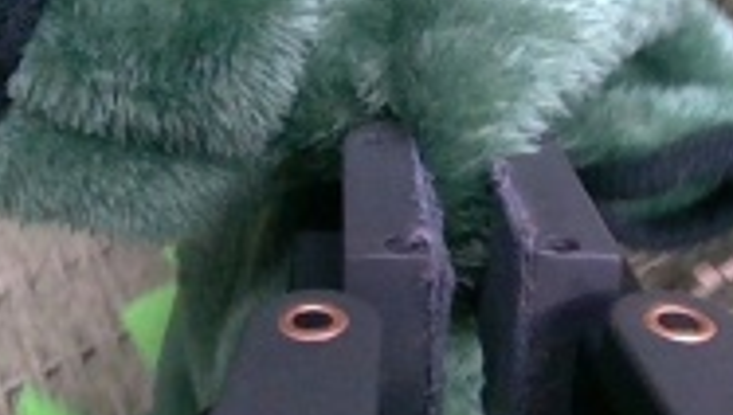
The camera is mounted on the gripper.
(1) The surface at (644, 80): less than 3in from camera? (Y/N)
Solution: N
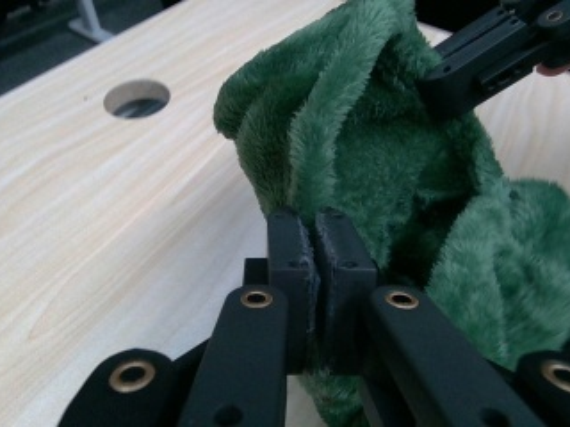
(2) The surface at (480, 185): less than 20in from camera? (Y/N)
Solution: Y
